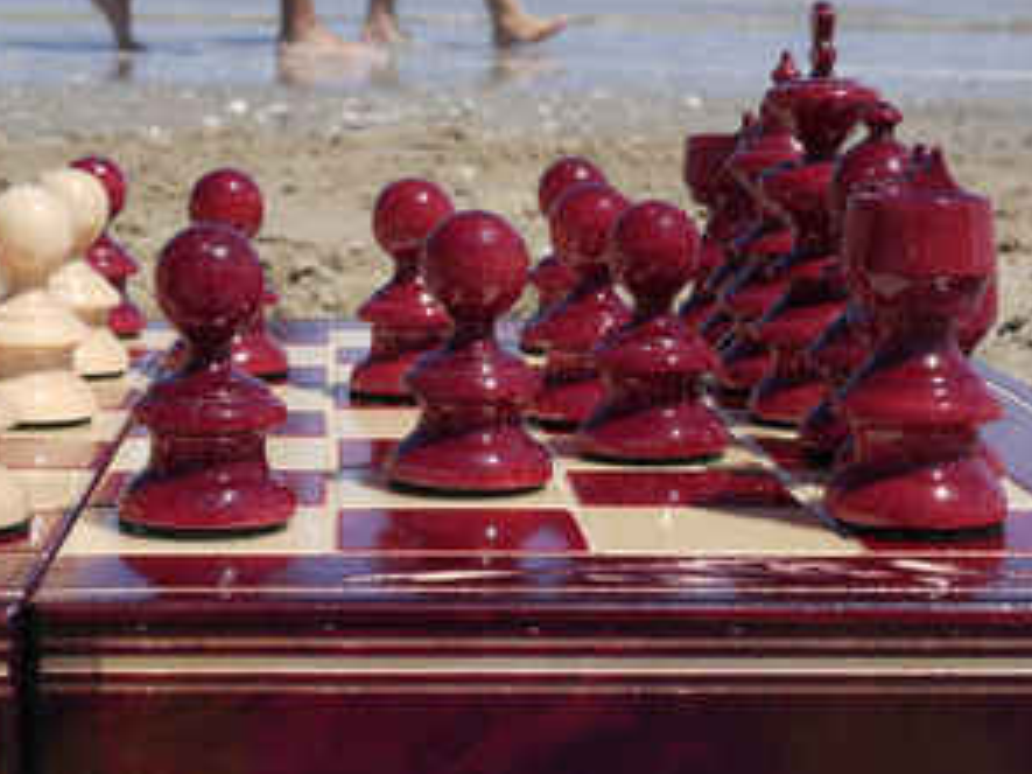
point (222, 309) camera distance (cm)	53.8
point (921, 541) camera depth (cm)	52.5
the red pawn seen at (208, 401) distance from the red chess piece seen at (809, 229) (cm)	15.3
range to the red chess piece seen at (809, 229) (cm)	62.5
